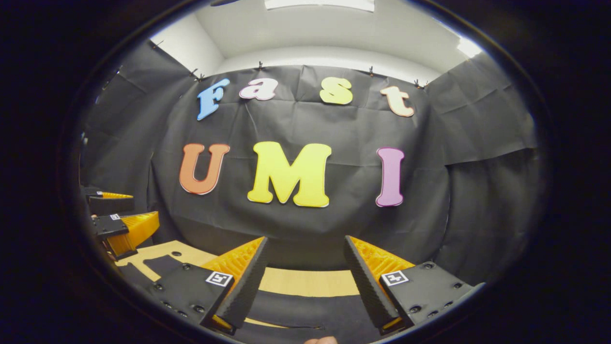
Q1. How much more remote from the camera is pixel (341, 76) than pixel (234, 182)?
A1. 26.5cm

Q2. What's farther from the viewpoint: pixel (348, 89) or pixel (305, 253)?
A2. pixel (348, 89)

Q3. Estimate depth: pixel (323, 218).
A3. 63.6cm

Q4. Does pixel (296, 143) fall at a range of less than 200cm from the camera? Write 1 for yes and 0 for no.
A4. 1

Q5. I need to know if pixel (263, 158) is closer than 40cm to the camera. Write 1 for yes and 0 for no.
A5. 0

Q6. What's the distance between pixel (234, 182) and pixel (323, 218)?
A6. 44.7cm

